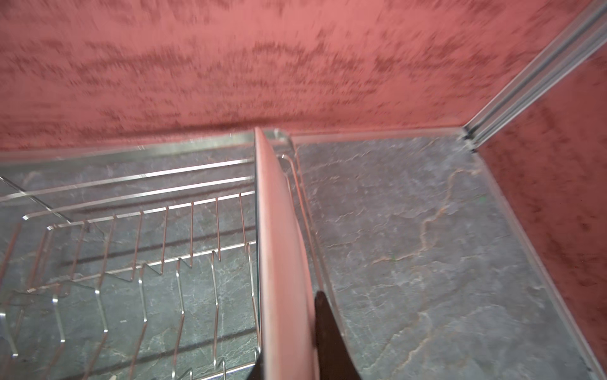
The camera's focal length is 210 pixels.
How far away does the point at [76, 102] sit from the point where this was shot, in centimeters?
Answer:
27.5cm or so.
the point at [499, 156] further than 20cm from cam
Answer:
Yes
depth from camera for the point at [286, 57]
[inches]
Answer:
It's about 10.1in away.
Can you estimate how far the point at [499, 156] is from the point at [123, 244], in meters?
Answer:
approx 0.624m
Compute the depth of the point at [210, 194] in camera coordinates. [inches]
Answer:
About 12.1in.
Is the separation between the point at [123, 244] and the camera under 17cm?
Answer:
No
